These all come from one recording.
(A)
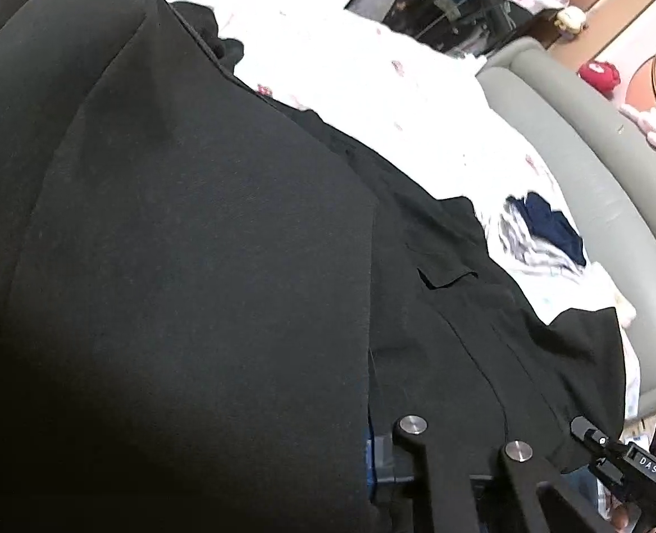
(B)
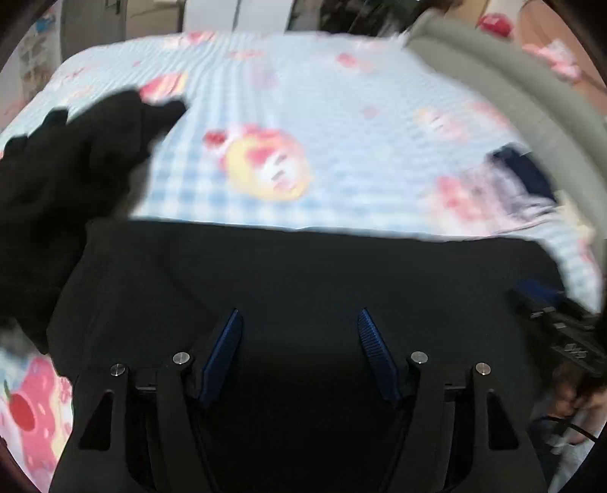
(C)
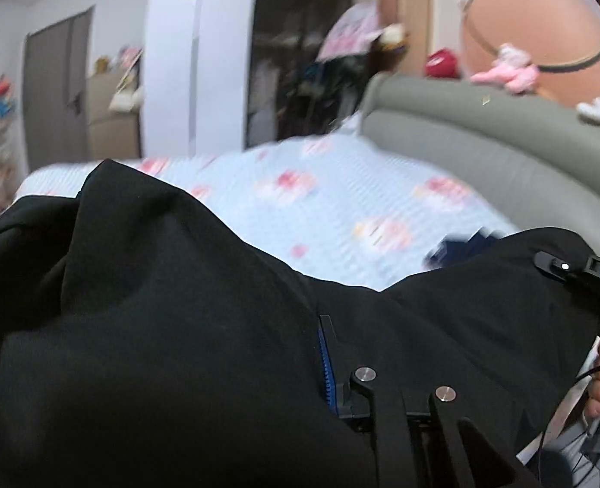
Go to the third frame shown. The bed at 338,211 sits 72 centimeters from the camera.
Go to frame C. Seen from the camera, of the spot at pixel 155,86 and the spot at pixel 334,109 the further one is the spot at pixel 334,109.
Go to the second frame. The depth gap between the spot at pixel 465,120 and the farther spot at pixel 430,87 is 7 centimeters.
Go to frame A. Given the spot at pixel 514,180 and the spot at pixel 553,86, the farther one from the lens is the spot at pixel 553,86.
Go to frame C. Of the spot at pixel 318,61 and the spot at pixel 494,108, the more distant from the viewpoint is the spot at pixel 318,61.
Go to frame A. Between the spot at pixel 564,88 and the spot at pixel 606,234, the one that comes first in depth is the spot at pixel 606,234.
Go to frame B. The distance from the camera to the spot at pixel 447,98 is 53 centimeters.
